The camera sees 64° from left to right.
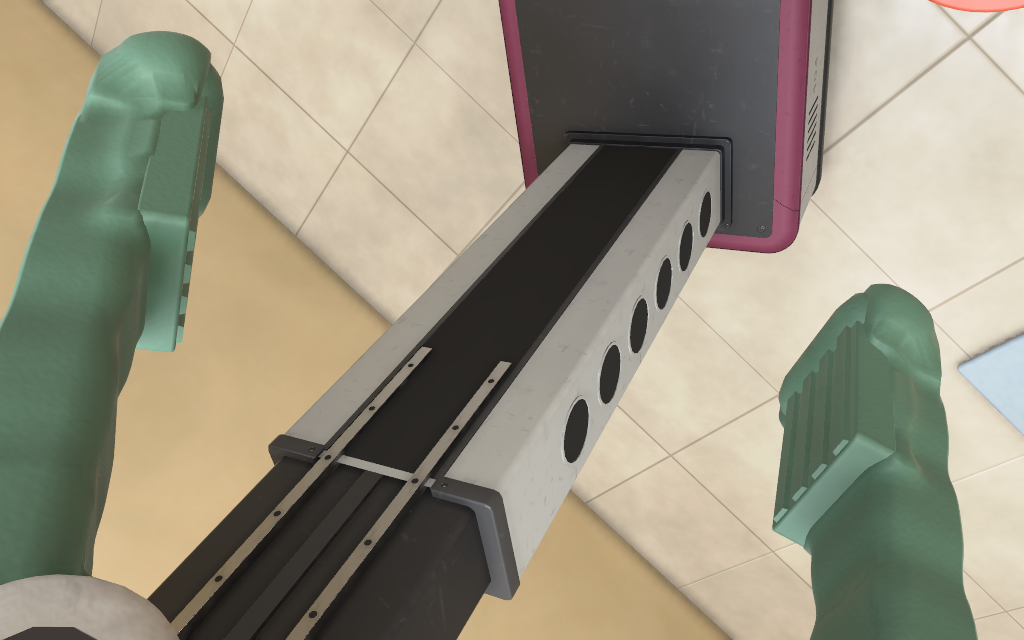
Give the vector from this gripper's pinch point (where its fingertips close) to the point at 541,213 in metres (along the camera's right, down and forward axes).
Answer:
(0.030, -0.107, 0.793)

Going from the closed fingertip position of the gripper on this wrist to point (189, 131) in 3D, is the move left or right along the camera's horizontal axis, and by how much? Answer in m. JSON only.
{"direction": "left", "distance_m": 0.045}

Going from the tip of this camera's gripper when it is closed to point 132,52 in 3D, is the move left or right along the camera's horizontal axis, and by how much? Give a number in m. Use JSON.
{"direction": "left", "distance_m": 0.054}

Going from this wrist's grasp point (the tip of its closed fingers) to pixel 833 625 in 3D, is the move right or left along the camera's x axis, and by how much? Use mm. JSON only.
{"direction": "right", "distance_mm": 34}

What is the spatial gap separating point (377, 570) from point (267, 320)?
123.7cm

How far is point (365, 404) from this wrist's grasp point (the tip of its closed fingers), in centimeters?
56.5

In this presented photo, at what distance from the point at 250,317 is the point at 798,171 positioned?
112.3 centimetres

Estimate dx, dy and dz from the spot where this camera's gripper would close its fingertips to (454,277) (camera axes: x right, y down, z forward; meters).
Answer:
(-0.062, -0.030, 0.704)

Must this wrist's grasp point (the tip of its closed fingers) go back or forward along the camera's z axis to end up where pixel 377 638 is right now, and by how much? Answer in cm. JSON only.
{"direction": "forward", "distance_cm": 36.0}

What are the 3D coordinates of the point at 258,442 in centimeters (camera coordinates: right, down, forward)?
(-47.9, 23.2, 155.1)

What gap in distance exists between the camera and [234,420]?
1.547m

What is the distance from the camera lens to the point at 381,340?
29.93 inches

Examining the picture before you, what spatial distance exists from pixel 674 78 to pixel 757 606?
1304mm

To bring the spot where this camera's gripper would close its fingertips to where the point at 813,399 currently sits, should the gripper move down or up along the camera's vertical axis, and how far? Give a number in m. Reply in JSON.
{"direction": "down", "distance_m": 0.026}

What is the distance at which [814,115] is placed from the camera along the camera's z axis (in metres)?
1.050

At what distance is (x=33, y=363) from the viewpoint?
2.86 inches

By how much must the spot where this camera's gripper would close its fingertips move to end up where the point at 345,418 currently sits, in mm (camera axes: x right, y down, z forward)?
(-139, 94, 536)

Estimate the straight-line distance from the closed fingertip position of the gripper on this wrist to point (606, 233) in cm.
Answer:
74.5

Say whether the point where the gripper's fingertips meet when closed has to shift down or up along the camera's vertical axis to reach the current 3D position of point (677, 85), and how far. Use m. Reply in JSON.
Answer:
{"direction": "up", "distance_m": 0.273}

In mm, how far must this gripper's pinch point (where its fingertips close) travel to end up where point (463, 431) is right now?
511
